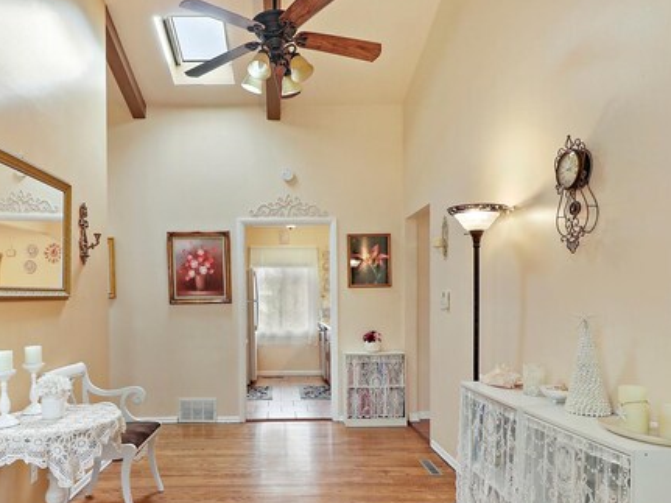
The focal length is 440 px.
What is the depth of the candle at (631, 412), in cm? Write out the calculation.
Edges: (635, 384), (637, 433)
True size ~ 17.1 cm
Apparent size = sqrt((637 - 635)**2 + (433 - 384)**2) = 49 px
Depth = focal length * true size / apparent size = 440 * 17.1 / 49 = 153.6 cm
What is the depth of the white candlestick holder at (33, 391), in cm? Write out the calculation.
Edges: (34, 363), (33, 416)
True size ~ 27.8 cm
Apparent size = sqrt((34 - 33)**2 + (416 - 363)**2) = 53 px
Depth = focal length * true size / apparent size = 440 * 27.8 / 53 = 230.8 cm
